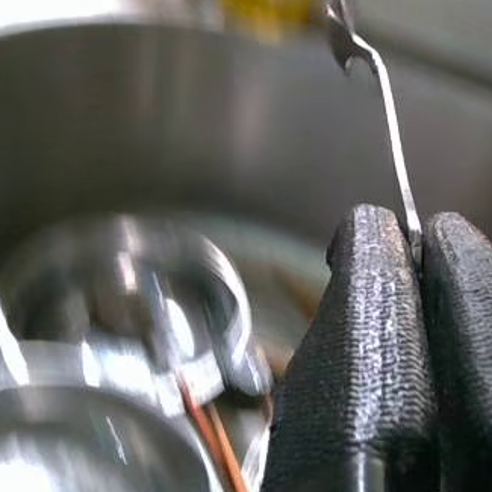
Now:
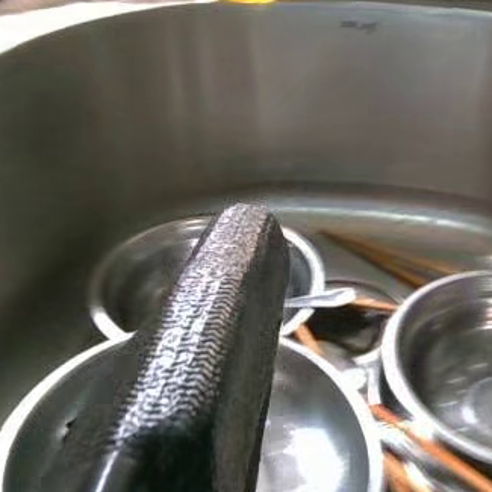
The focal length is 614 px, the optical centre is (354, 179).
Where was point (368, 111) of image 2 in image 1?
[352, 170]
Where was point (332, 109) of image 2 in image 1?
[315, 158]
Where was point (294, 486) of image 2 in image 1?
out of view
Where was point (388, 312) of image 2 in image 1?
hidden
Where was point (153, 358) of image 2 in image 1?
on the gripper
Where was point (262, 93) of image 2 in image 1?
[249, 122]
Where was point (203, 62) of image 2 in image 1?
[195, 77]
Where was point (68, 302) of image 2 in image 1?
out of view
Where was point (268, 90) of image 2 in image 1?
[256, 120]
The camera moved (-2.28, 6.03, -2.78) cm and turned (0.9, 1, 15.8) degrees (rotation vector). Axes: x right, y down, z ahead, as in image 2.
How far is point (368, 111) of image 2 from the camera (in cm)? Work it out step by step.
In image 1: (352, 170)
Lens distortion: small
With the camera's turn undone = (352, 170) rotated by (-0.9, -1, -15.8) degrees = (340, 182)
Disparity in y = 182 − 111 = 71 px
Pixels from centre = 182 − 179 = 3 px
Depth = (focal length × move down − pixels from centre × move ahead) ÷ disparity = (614 × 6.03 − 3 × (-2.78)) ÷ 71 = (3702.42 − (-8.34)) ÷ 71 = 3710.76 ÷ 71 = 52.3 cm
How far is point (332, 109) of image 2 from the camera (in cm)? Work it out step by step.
In image 1: (315, 158)
Lens distortion: small
With the camera's turn undone = (315, 158) rotated by (-0.9, -1, -15.8) degrees = (301, 180)
Disparity in y = 180 − 109 = 71 px
Pixels from centre = 180 − 179 = 1 px
Depth = (focal length × move down − pixels from centre × move ahead) ÷ disparity = (614 × 6.03 − 1 × (-2.78)) ÷ 71 = (3702.42 − (-2.78)) ÷ 71 = 3705.2 ÷ 71 = 52.2 cm
